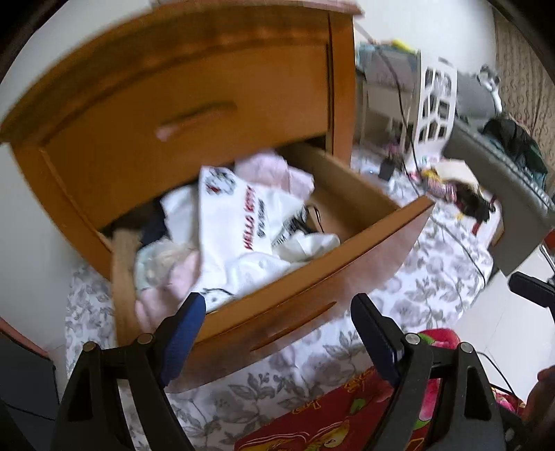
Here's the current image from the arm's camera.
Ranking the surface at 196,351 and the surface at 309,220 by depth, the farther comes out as the surface at 309,220.
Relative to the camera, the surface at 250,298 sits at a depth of 14 cm.
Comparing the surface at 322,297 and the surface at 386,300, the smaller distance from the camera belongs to the surface at 322,297.
